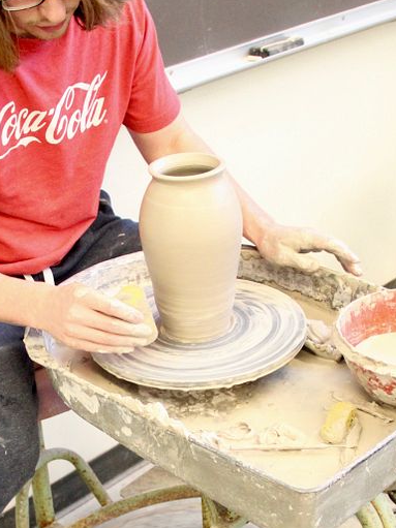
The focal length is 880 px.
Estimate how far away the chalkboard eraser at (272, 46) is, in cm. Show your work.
Edges: (247, 55), (303, 38)
Actual size ≈ 13.4 cm
Apparent size = √((303 - 247)² + (55 - 38)²) = 59 px
Depth = focal length × actual size / apparent size = 880 × 13.4 / 59 = 199.9 cm
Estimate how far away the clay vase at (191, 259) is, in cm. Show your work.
Edges: (187, 152), (196, 343)
Actual size ≈ 25.2 cm
Apparent size = √((196 - 187)² + (343 - 152)²) = 191 px
Depth = focal length × actual size / apparent size = 880 × 25.2 / 191 = 116.1 cm
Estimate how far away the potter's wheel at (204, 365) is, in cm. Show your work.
Edges: (126, 381), (292, 298)
Actual size ≈ 24.4 cm
Apparent size = √((292 - 126)² + (381 - 298)²) = 186 px
Depth = focal length × actual size / apparent size = 880 × 24.4 / 186 = 115.4 cm
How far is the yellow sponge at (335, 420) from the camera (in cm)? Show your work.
Edges: (345, 401), (330, 444)
Actual size ≈ 5.4 cm
Apparent size = √((345 - 330)² + (444 - 401)²) = 46 px
Depth = focal length × actual size / apparent size = 880 × 5.4 / 46 = 103.3 cm
